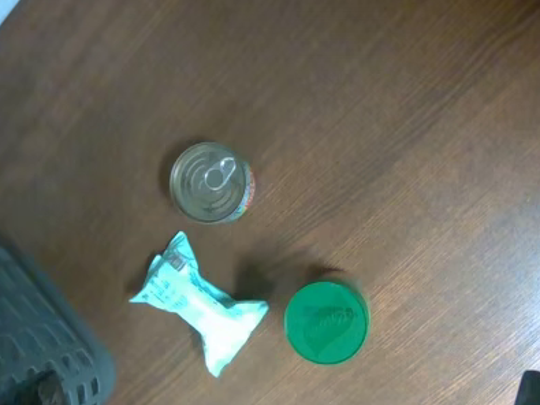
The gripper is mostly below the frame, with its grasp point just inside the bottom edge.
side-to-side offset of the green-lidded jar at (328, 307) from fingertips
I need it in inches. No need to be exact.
1in to the right, more or less.
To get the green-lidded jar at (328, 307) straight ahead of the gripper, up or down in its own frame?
It's down in the gripper's frame.
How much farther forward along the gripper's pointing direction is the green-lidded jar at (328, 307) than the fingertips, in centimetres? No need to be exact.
22cm more.
